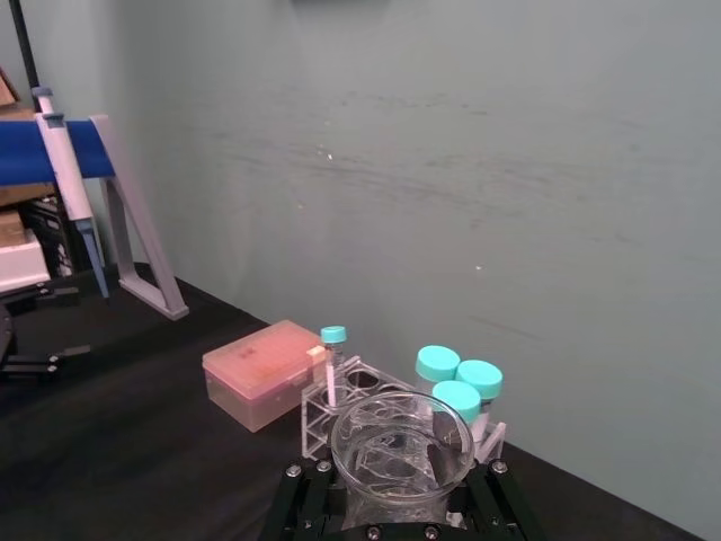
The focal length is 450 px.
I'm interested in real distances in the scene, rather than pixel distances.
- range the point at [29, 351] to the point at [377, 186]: 58 centimeters
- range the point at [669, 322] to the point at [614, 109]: 29 centimeters
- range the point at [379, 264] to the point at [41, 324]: 55 centimeters
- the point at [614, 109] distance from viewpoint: 55 centimeters
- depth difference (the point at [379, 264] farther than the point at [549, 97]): 27 centimeters
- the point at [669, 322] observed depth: 58 centimeters
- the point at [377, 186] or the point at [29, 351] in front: the point at [29, 351]
